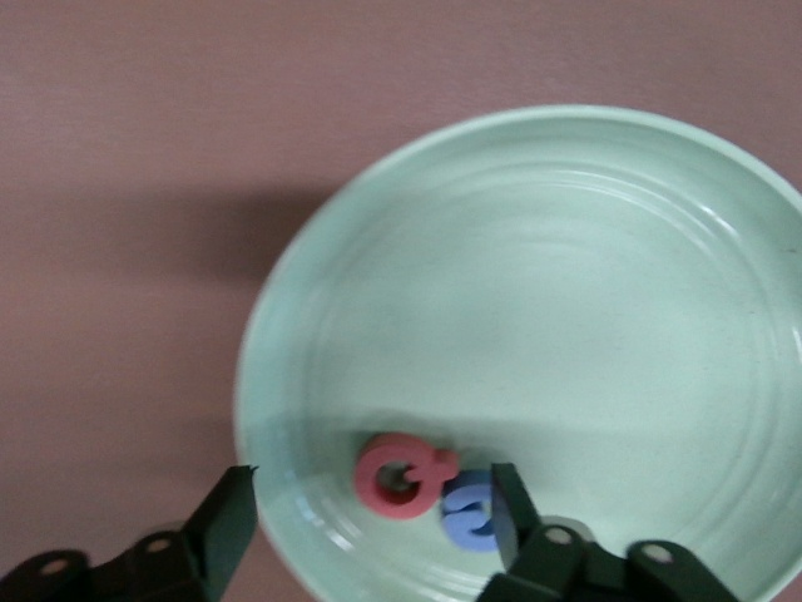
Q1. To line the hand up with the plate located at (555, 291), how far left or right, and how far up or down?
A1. 6.2 cm to the right, 6.3 cm up

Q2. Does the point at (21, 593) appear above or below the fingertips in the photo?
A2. below

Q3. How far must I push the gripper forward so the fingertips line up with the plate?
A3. 0.6 cm

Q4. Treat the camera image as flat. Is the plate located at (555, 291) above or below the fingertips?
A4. above

